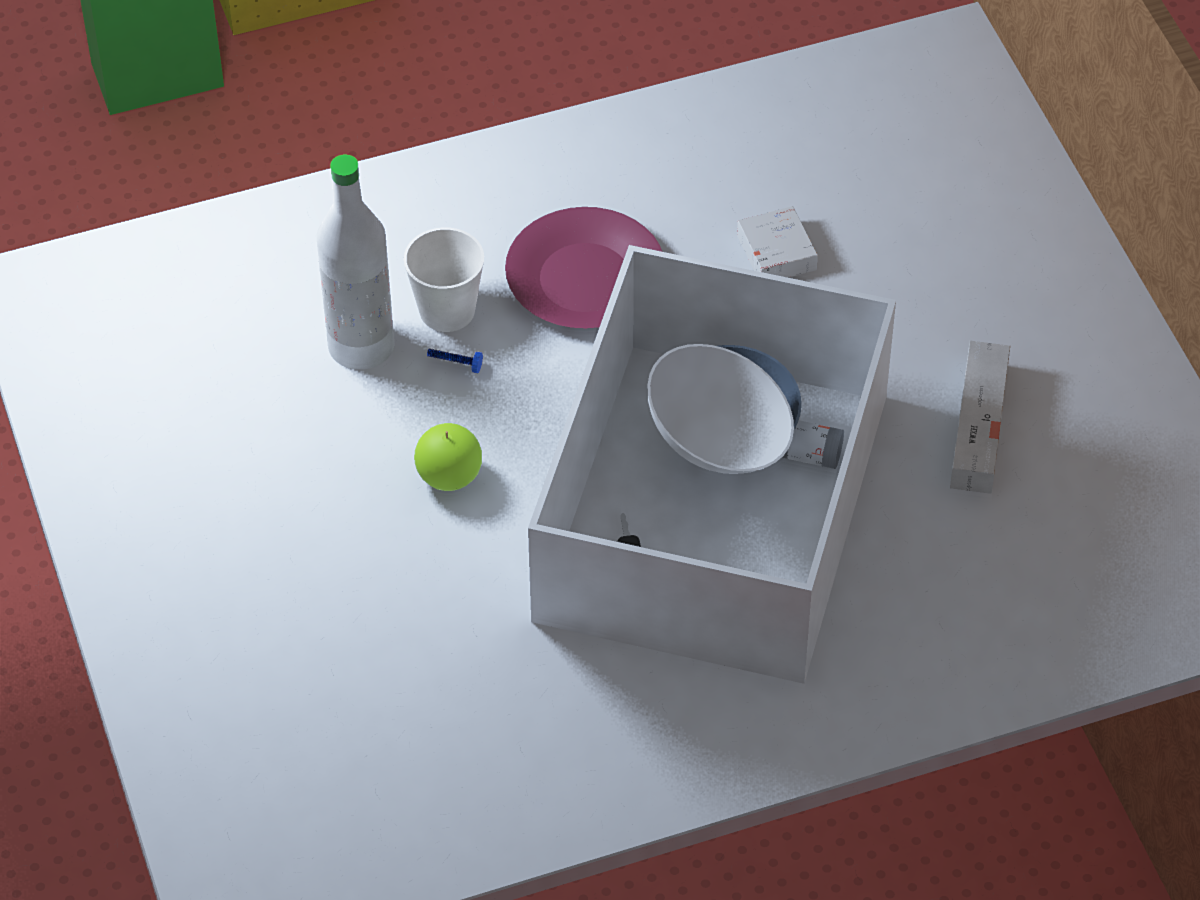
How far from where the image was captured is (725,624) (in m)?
3.547

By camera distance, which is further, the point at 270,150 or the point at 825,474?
the point at 270,150

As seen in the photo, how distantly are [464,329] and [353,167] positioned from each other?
0.321 meters

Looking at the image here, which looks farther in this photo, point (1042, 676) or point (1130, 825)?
point (1130, 825)

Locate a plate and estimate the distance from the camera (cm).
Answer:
(572, 263), 394.6 cm

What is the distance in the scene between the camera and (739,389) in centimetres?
372.2

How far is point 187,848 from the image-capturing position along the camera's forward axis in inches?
136.74

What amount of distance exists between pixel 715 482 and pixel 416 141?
1623 millimetres

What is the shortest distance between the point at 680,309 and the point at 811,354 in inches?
6.07

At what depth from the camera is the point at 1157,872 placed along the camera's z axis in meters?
4.441

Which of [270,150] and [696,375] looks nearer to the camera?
[696,375]

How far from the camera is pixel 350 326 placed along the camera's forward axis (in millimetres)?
3796

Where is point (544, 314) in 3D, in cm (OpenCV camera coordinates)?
(-6.3, -15.4, 387.9)

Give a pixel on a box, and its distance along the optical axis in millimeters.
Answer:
[980, 417], 3764 millimeters

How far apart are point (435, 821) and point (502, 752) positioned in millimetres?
107

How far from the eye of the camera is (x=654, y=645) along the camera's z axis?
3614mm

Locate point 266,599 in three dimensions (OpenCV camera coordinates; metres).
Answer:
(-0.359, 0.161, 3.662)

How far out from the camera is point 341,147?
5.230 meters

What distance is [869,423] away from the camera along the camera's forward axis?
369.4 centimetres
